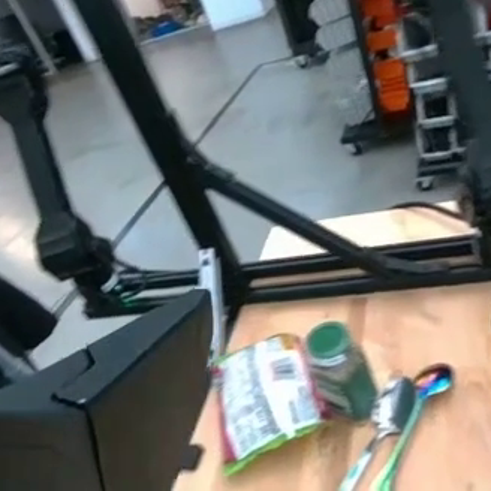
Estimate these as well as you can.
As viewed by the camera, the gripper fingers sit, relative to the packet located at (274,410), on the right.
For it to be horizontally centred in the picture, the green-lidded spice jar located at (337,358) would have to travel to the left.
